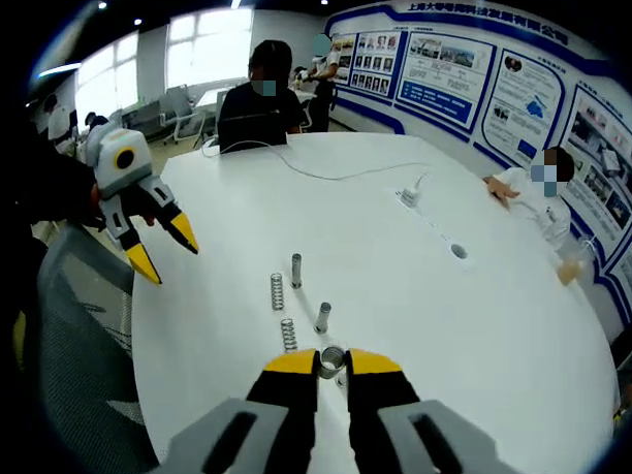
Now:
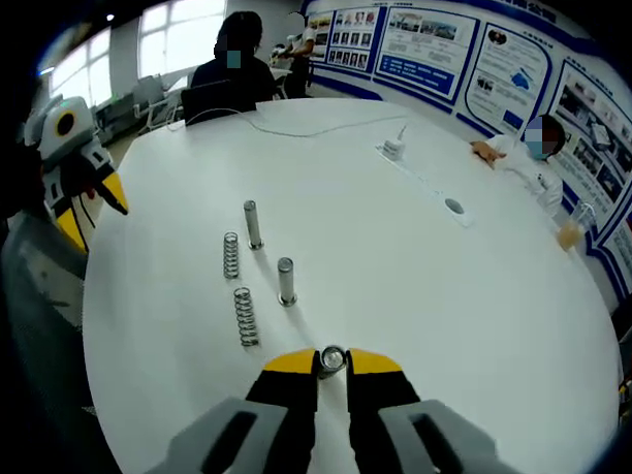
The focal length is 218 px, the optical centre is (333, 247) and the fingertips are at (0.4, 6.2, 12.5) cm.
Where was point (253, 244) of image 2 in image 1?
[294, 283]
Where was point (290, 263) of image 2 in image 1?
[329, 307]
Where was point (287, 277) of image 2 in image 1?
[325, 315]
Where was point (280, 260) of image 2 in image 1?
[322, 305]
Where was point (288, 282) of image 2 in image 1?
[325, 318]
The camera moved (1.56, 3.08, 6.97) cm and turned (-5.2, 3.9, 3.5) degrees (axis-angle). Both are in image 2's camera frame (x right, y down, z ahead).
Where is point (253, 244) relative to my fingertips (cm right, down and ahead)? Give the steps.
In image 1: (294, 283)
Lens distortion: too large to triangulate
Estimated depth: about 22.1 cm
Right of the camera: about -8.5 cm
Down from the camera: about -0.4 cm
Offset = (right, down, depth) - fingertips = (-8.5, -0.4, 22.1) - (0.4, 6.2, 12.5) = (-8.9, -6.6, 9.6) cm
Would the fingertips close on that exact spot? no
